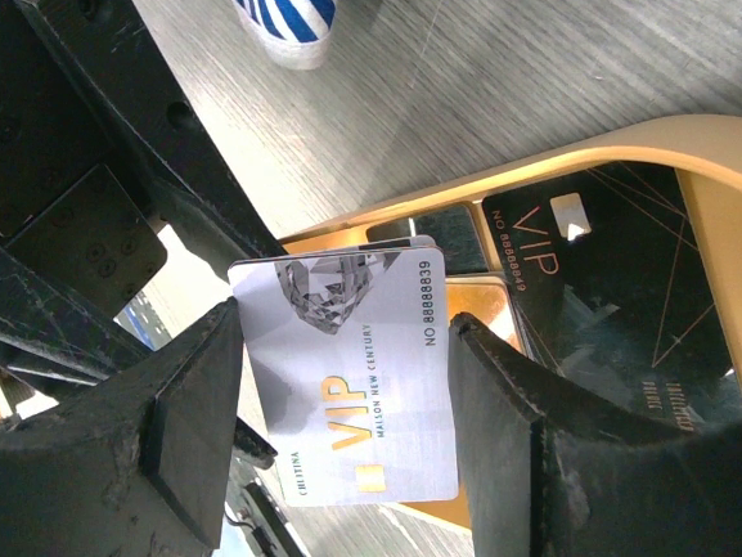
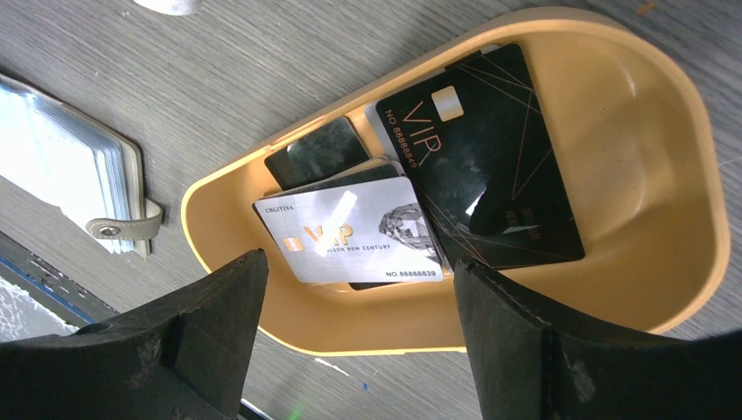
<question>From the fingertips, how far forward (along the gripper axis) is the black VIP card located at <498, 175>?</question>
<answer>1.8 centimetres</answer>
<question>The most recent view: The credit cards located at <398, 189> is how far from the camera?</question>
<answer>15.1 centimetres</answer>
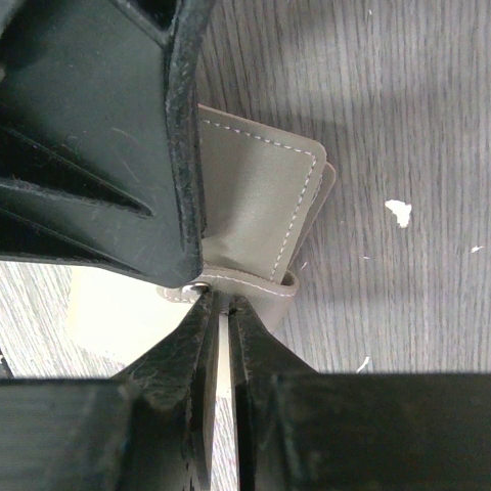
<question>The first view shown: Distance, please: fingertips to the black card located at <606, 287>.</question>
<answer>6.8 centimetres</answer>
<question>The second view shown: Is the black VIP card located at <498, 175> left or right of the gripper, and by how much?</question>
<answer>right: 5.2 centimetres</answer>
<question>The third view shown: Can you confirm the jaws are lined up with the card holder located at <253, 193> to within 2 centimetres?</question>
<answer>no</answer>
